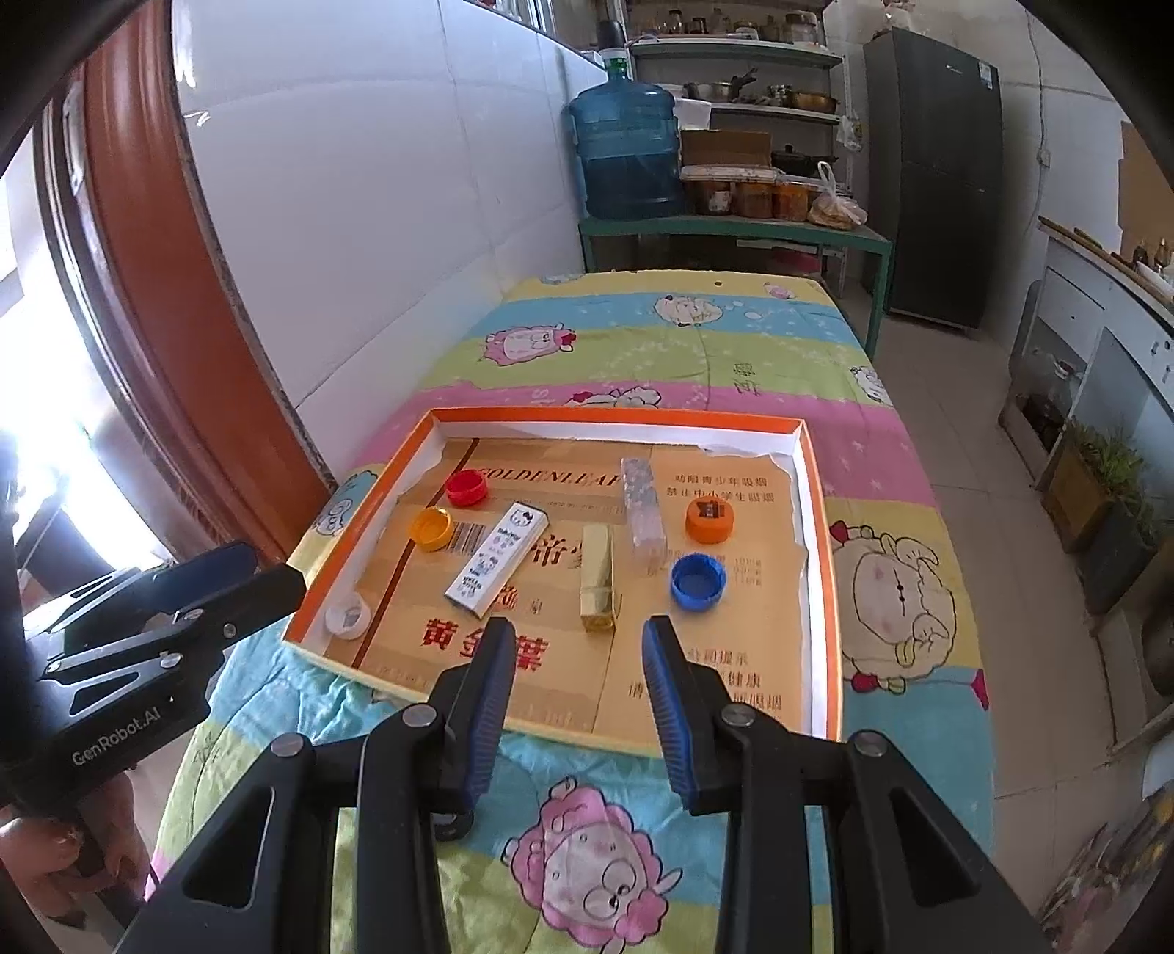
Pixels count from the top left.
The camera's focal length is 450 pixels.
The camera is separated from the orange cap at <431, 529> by 11.5 inches.
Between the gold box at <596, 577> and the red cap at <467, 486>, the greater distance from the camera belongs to the red cap.
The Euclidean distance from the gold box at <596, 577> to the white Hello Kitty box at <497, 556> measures 2.5 inches.
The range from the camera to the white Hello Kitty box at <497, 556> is 10.4 inches.
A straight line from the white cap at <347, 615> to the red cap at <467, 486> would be 4.9 inches long.
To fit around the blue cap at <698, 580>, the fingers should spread 1.3 inches.
